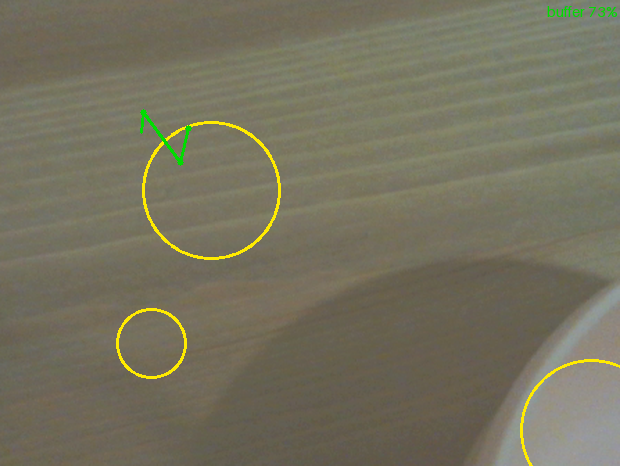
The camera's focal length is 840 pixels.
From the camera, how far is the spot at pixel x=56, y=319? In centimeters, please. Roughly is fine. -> 17 centimetres
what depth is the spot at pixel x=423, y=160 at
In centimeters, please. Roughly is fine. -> 19 centimetres
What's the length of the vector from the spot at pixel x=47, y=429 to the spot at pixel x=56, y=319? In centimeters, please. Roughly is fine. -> 2 centimetres
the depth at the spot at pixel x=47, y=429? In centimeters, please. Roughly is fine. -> 16 centimetres
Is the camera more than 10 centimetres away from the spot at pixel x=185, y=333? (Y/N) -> Y
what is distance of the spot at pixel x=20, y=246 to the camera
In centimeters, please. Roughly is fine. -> 17 centimetres
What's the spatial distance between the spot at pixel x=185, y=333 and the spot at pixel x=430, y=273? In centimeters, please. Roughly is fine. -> 5 centimetres
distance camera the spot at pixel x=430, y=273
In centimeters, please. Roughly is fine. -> 18 centimetres
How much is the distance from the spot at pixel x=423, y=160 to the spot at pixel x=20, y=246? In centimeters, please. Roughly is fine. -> 9 centimetres
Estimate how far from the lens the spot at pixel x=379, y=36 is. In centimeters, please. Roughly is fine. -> 20 centimetres
